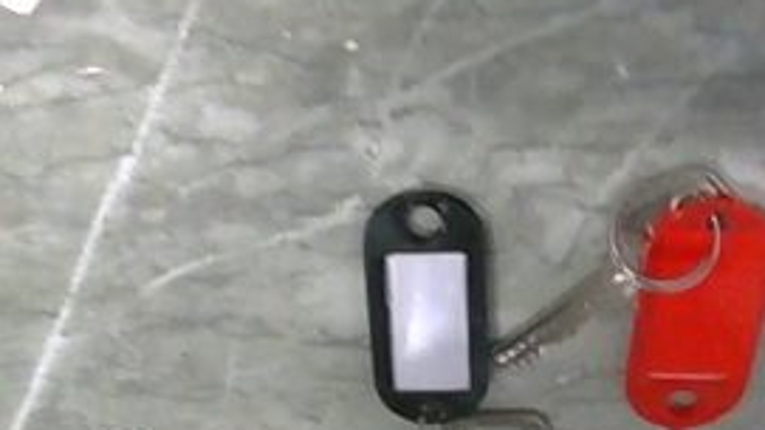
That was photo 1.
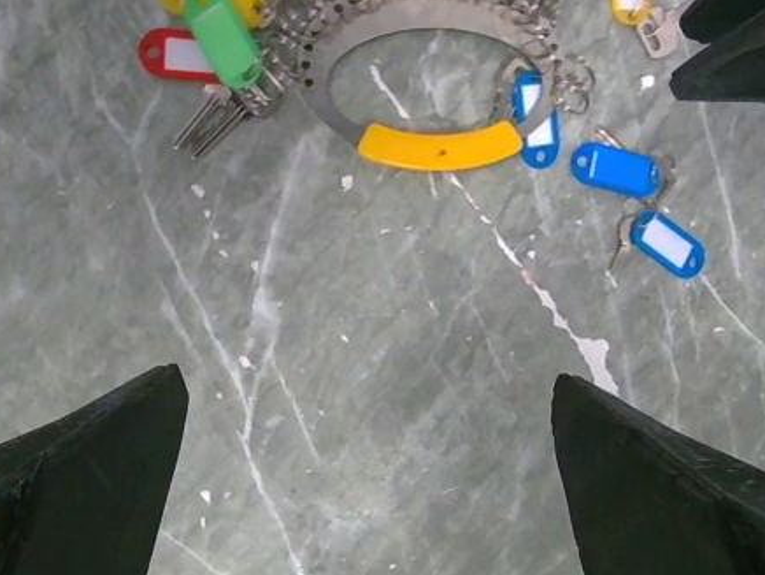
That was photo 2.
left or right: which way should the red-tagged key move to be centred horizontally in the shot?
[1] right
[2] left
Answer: 1
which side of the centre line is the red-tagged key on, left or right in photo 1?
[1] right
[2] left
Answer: 1
